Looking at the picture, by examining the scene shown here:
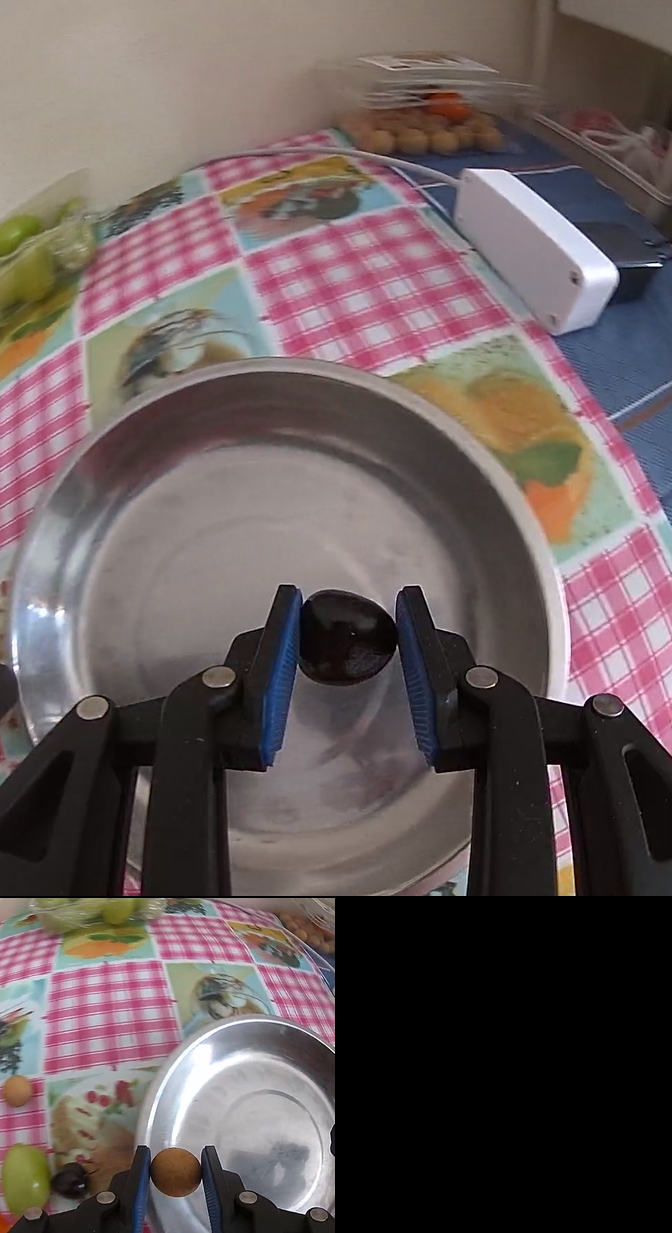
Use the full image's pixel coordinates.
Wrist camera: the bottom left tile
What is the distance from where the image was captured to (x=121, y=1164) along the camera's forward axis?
0.533ft

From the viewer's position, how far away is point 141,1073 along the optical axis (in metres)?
0.196

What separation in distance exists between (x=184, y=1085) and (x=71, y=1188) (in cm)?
11.2

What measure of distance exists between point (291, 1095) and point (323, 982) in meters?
0.228

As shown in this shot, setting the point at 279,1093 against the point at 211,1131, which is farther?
the point at 279,1093

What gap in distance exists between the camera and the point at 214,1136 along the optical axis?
18.0 cm

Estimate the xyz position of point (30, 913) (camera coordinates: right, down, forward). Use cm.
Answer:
(-23.5, -27.1, 30.1)

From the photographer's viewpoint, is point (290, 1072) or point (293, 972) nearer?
point (290, 1072)

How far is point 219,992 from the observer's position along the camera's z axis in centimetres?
24.8

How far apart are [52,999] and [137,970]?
95 millimetres

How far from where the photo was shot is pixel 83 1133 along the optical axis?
0.553ft

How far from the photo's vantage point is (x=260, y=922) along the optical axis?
1.165 ft

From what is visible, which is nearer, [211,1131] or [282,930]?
[211,1131]

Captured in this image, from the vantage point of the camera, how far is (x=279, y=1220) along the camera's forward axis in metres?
0.056

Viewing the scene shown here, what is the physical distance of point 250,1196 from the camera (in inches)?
2.74

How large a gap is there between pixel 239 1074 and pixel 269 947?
0.237 m

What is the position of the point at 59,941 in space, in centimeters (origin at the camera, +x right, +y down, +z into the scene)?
(-14.2, -16.8, 26.2)
